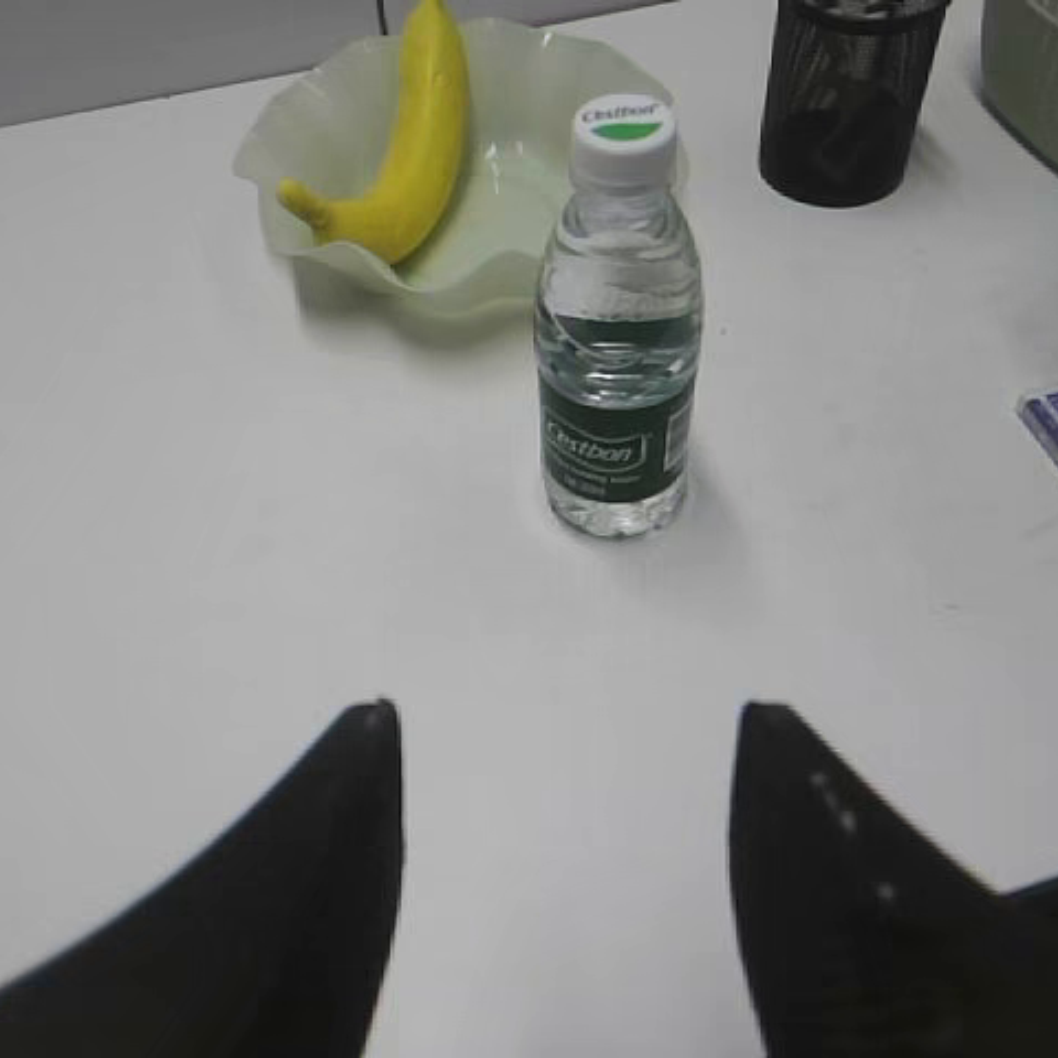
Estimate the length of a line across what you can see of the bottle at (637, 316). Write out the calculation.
Physical size: about 5.6 cm
Endpoints: (534, 316), (702, 316)
Apparent size = 702 - 534 = 168 px
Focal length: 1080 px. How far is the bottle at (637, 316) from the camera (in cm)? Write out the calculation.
Distance = focal length * physical size / apparent size = 1080 * 5.6 / 168 = 36.0 cm
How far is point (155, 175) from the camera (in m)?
0.60
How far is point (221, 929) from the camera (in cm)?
7.5
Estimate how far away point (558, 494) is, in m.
0.42
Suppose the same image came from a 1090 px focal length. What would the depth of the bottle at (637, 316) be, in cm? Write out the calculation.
Distance = focal length * physical size / apparent size = 1090 * 5.6 / 168 = 36.3 cm
